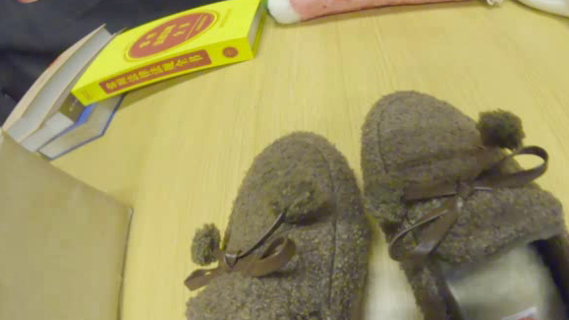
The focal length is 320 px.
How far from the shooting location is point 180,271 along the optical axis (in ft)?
0.735

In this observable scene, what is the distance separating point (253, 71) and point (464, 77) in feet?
0.734

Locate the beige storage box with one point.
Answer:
(38,299)

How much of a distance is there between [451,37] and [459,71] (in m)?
0.076

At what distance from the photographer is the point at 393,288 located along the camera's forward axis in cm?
16.4

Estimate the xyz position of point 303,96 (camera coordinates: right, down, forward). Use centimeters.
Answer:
(1.6, -6.9, 29.7)

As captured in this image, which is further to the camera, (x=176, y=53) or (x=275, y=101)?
(x=176, y=53)

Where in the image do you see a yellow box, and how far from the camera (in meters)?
(170,46), 0.379 meters

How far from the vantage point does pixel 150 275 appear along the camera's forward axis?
0.763ft

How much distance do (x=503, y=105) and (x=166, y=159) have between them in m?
0.319

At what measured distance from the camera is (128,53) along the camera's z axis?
408 mm

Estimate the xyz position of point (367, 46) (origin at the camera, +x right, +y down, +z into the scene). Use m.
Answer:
(0.082, -0.148, 0.322)

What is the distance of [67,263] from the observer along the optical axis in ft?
0.655

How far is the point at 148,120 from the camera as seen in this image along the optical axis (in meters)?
0.380

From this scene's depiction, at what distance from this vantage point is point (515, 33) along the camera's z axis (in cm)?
27.5

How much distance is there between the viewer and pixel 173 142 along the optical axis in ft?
1.076

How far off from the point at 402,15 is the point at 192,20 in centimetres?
29.4

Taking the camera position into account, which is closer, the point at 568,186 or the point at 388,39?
the point at 568,186

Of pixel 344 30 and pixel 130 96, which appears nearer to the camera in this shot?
pixel 344 30
